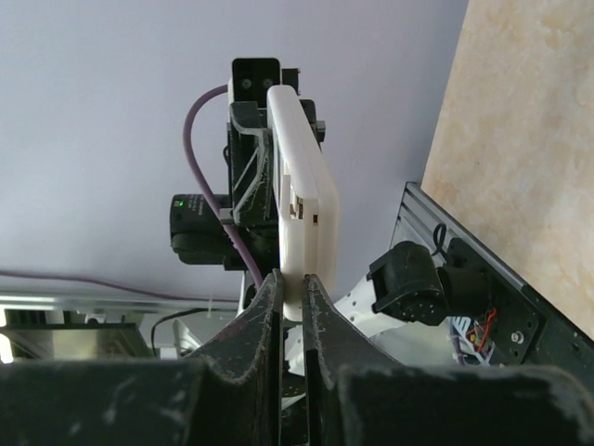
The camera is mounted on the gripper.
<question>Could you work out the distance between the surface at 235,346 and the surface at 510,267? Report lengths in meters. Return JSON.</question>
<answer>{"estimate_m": 0.473}</answer>
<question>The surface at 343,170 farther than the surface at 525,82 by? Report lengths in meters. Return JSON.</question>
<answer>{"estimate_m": 0.283}</answer>
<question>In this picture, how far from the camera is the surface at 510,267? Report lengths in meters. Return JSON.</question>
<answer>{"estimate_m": 0.471}</answer>
